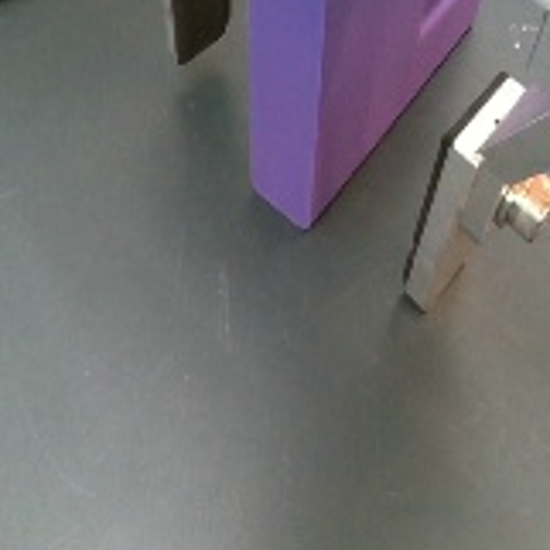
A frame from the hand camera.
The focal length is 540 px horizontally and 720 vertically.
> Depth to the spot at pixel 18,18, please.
18.7 cm.
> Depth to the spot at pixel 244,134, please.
15.9 cm.
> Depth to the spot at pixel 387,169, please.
15.3 cm.
